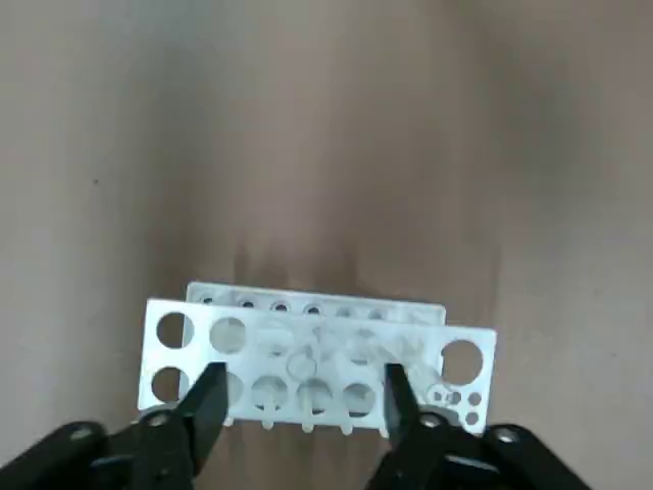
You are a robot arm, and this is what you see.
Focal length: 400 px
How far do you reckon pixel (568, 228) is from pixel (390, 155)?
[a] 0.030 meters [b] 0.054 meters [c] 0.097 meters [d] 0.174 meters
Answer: d
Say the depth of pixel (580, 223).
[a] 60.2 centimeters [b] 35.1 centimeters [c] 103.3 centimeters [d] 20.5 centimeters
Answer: b
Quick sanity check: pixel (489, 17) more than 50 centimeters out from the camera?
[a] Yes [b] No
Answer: b
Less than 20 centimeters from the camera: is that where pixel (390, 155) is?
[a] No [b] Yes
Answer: a
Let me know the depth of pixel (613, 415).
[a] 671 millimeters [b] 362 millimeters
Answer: b
